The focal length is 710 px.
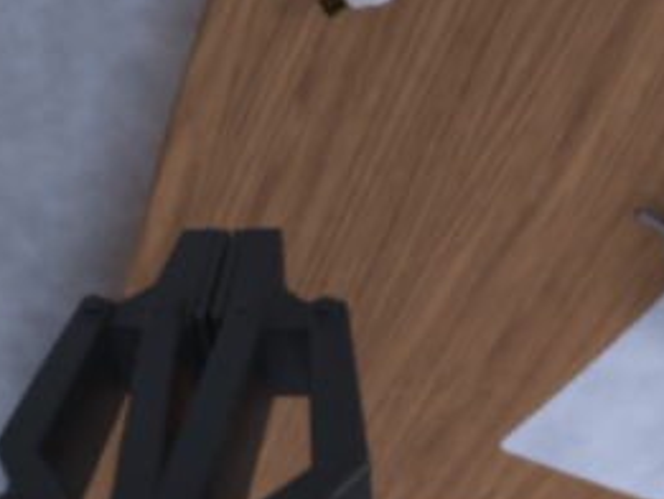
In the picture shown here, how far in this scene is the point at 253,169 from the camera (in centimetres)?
35.1

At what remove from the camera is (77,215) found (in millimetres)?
1103

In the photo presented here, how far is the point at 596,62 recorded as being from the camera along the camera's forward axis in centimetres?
33.8

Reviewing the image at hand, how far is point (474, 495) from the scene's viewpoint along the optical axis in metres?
0.553

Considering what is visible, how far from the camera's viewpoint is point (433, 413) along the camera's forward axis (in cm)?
48.1

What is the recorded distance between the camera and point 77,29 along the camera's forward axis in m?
0.925
